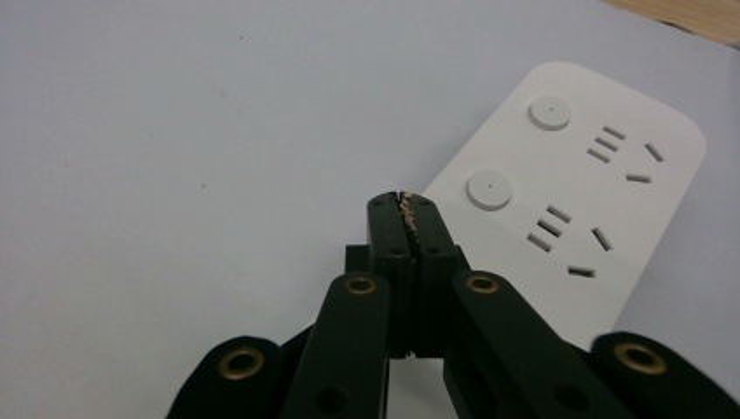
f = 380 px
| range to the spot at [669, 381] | 5.2cm |
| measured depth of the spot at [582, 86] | 14.9cm |
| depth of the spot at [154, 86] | 20.2cm |
